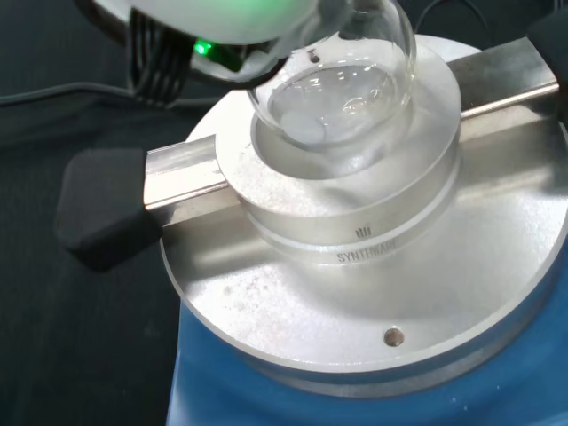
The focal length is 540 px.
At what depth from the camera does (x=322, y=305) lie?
16.4 centimetres

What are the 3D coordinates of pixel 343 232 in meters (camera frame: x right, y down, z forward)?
(0.016, 0.005, 0.157)

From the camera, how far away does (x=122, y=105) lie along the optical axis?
39.2 centimetres

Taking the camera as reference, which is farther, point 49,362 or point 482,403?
point 49,362

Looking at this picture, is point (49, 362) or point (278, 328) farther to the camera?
point (49, 362)

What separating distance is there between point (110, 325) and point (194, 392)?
11.1 cm

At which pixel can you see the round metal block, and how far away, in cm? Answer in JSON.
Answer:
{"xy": [356, 204], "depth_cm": 15.0}

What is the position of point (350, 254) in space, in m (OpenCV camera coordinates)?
(0.019, 0.012, 0.165)

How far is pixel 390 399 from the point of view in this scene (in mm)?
173

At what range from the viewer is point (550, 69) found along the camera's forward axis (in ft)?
0.528

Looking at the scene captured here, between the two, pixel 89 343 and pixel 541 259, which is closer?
pixel 541 259

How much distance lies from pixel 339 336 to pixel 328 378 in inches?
0.49

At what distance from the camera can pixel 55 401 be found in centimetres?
26.8

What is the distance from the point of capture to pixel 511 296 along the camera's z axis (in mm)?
152

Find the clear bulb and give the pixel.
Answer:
(333,84)

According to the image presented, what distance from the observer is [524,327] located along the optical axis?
17.2 cm

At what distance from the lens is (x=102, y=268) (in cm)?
18.2

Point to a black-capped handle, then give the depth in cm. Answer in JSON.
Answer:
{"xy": [99, 217], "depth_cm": 17.6}

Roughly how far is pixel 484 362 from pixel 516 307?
0.029 metres
